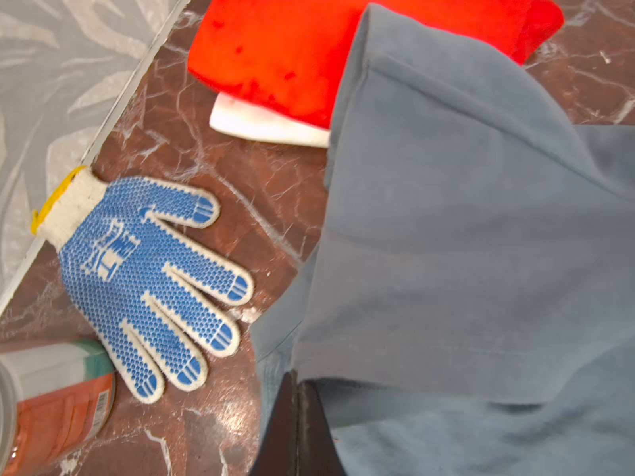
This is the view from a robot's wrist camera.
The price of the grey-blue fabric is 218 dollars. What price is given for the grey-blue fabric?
The price given is 218 dollars.
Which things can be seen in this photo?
A work glove, a large piece of grey-blue fabric, a bright red item with something white under it, and part of a round container are on a marbled brown surface.
What's the z-distance of the blue-dotted work glove at (148, 272) from the camera? Tell me briefly.
Looks like 8.6 inches.
Depth ordering question: the point at (279, 54) in front of pixel (176, 70) relative to the camera? (yes/no)
yes
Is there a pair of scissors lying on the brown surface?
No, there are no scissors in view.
Now find how far the blue-dotted work glove at (148, 272) is from pixel (503, 45). Tell me briefly.
Close to 12.5 inches.
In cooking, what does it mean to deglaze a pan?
It means adding liquid to a hot pan to loosen the browned bits stuck to the bottom.
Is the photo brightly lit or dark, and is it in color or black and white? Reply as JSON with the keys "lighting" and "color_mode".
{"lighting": "bright", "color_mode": "color"}
Tell me how far into the scene pixel (598, 447) sits, measured from the camera. Tell me briefly.
It's about 7.1 inches away.
